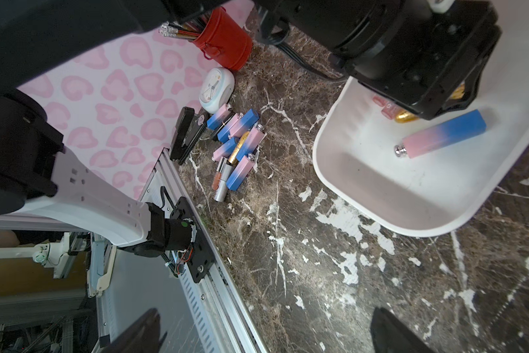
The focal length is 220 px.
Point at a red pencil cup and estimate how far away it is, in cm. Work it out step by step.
Location: (225, 44)
Edge pixels: (206, 58), (239, 26)
Apparent span = sqrt((239 - 206)^2 + (58 - 26)^2) = 46 px
Physical span ≈ 9.8 cm
Depth = focal length * physical span / apparent span = 220 * 9.8 / 46 = 46.9 cm
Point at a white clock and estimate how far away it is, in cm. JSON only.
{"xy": [216, 90], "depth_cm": 51.6}
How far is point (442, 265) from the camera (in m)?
0.23
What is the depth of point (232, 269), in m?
0.41
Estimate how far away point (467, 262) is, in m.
0.22
